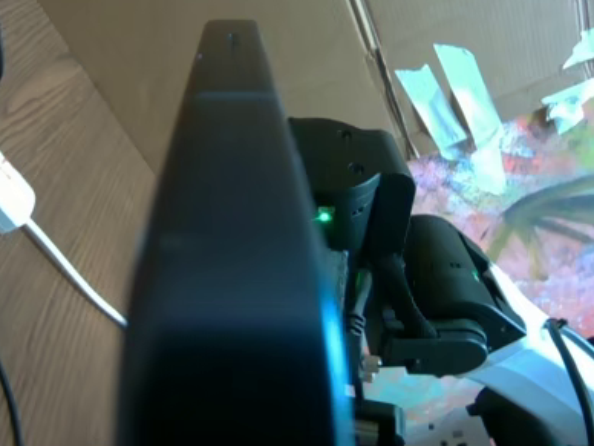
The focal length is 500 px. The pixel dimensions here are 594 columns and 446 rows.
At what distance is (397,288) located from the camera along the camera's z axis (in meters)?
0.256

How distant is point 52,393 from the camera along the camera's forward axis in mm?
462

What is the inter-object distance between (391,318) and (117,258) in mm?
501

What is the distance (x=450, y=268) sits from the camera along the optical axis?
27.2cm

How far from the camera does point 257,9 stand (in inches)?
29.95

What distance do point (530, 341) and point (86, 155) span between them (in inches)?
23.64

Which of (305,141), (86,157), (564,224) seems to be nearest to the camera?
(305,141)

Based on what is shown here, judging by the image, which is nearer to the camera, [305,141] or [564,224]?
[305,141]

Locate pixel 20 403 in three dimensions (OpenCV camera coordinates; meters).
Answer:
(-0.247, 0.163, 0.422)

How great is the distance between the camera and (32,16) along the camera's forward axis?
0.681m

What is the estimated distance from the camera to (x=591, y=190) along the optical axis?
103.6cm

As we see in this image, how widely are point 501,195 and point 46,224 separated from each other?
834mm

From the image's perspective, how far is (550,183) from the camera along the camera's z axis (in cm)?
101.4

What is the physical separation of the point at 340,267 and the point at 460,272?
0.244 ft

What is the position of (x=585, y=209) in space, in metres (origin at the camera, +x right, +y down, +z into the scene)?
(0.568, -0.029, 1.061)

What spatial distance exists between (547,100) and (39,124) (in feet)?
2.692

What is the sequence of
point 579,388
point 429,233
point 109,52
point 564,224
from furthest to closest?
point 564,224, point 109,52, point 579,388, point 429,233

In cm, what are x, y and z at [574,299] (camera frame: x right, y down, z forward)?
(62.4, 17.2, 121.4)

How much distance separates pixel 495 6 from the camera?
31.46 inches

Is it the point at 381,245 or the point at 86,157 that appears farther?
the point at 86,157

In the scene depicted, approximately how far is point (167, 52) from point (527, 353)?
683 millimetres

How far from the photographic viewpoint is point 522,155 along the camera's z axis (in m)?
0.972

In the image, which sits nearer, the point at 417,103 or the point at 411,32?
the point at 411,32
